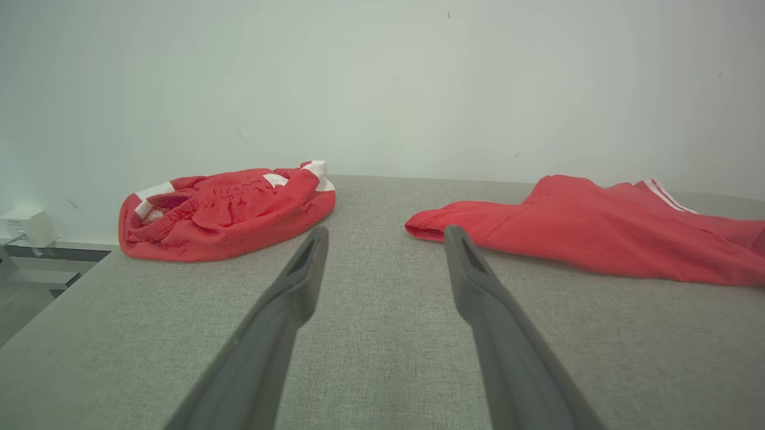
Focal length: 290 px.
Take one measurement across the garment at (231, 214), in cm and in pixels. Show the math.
Real size ≈ 24.3 cm
Edge pixels: (119, 229), (335, 201)
Size in pixels = √((335 − 119)² + (229 − 201)²) = 218 px
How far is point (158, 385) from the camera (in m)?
0.182
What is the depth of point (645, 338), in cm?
21.8
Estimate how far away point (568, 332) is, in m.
0.221
